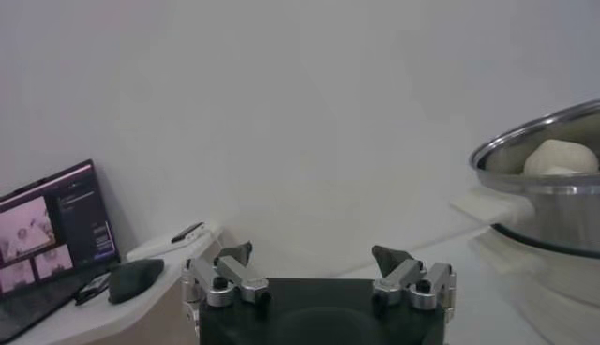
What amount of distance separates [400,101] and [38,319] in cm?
74.4

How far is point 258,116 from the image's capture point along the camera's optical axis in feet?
2.153

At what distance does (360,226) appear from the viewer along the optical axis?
2.218 ft

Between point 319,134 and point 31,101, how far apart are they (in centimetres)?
67.1

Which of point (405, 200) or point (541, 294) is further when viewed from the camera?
point (405, 200)

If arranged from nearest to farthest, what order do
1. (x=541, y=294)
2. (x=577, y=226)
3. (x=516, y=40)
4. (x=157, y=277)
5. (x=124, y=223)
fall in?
(x=577, y=226) < (x=541, y=294) < (x=157, y=277) < (x=516, y=40) < (x=124, y=223)

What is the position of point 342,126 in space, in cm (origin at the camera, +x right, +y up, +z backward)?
(8.6, 9.9, -64.2)

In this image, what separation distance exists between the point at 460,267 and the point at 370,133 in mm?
302

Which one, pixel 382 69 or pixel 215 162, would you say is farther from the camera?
pixel 215 162

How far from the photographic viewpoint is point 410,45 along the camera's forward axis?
60.0 centimetres

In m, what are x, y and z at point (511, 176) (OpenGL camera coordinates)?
(0.199, -0.003, -0.290)

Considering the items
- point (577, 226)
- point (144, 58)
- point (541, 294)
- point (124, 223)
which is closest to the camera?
point (577, 226)

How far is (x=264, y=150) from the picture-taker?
66.8 centimetres

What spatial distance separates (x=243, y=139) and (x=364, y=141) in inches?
10.16

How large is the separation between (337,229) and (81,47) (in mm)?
692

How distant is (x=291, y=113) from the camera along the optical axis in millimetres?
648

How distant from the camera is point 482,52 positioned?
23.12 inches

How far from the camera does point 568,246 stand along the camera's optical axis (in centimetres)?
26.6

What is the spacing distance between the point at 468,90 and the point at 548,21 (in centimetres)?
17.6

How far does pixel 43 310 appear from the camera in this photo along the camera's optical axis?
52.6cm

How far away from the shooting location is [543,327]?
0.349 metres

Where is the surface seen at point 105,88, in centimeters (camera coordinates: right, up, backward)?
(-43.7, 19.0, -68.1)

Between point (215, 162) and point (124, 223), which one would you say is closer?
point (215, 162)
